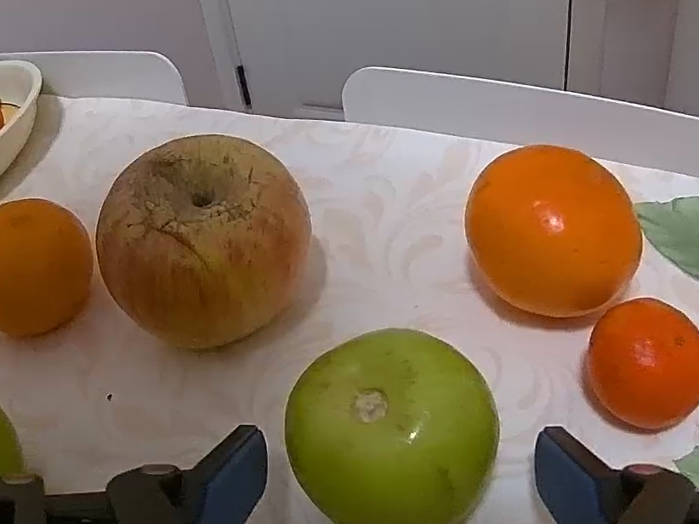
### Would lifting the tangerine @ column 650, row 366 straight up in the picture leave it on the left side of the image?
No.

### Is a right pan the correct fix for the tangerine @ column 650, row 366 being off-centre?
Yes.

